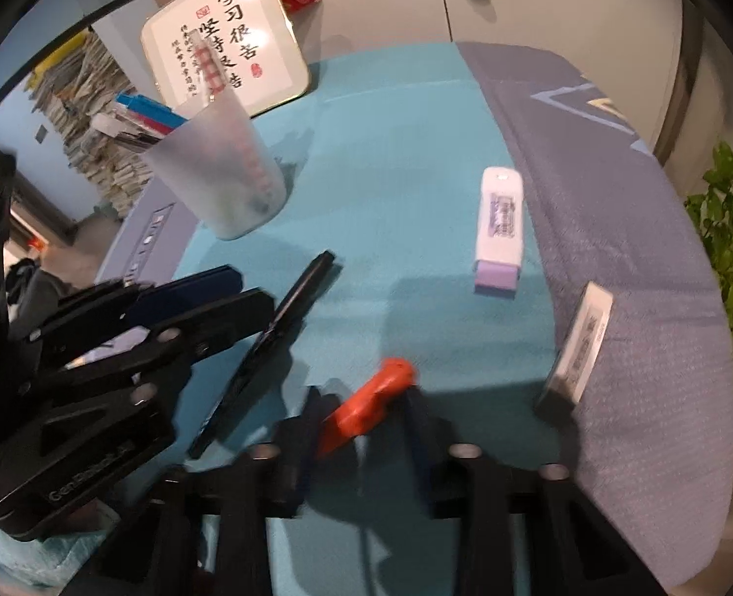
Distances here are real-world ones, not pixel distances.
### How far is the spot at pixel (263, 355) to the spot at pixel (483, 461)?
~11.5 cm

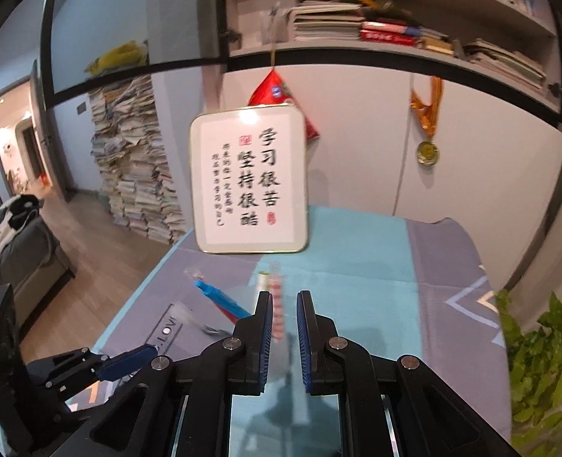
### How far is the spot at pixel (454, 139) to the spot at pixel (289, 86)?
~44.5 cm

